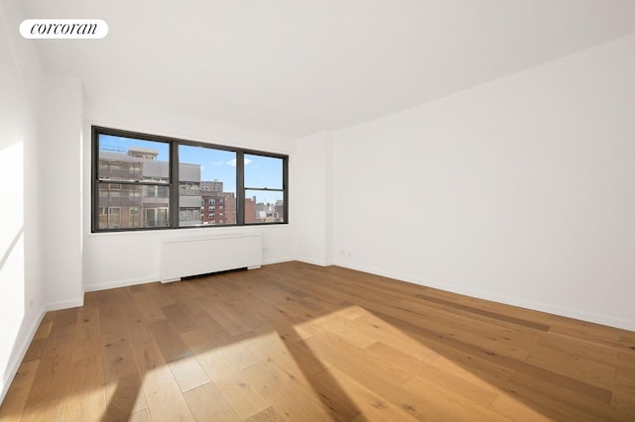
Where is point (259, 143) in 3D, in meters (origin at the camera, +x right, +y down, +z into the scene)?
(-1.17, -1.37, 5.40)

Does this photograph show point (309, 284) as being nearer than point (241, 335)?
No

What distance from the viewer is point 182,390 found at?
169 centimetres

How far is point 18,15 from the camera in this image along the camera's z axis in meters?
2.03

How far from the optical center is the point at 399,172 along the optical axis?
4.38 metres

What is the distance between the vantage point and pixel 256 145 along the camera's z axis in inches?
211

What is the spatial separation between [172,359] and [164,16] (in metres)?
2.73

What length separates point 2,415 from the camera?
1487 millimetres

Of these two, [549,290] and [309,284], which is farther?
[309,284]

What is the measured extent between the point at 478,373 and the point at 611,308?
1883 millimetres

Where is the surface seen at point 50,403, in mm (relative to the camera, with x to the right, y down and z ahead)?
(-1570, 1133, 1575)

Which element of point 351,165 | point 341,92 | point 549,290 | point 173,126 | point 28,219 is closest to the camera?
point 28,219

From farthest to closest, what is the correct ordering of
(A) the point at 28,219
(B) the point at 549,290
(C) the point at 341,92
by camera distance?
(C) the point at 341,92, (B) the point at 549,290, (A) the point at 28,219

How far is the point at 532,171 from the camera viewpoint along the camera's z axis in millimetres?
3047

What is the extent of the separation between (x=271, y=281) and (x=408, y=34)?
361 centimetres

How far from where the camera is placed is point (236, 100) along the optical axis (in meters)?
3.85

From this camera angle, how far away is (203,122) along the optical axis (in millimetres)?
4660

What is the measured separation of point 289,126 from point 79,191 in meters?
3.28

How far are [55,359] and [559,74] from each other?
17.5 feet

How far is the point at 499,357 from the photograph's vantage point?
209 centimetres

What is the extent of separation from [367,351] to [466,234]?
7.49ft

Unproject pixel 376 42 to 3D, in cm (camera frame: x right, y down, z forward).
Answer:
(56, -160, 253)

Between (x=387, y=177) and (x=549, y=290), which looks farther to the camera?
(x=387, y=177)
